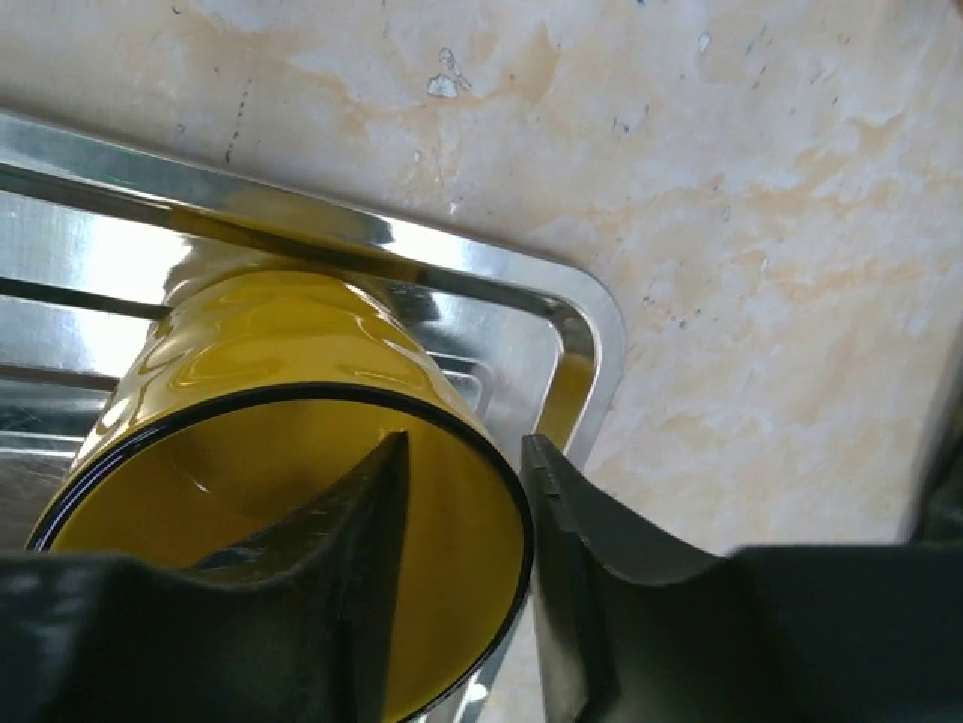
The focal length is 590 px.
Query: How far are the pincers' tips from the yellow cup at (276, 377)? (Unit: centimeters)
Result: Distance is 6.3 cm.
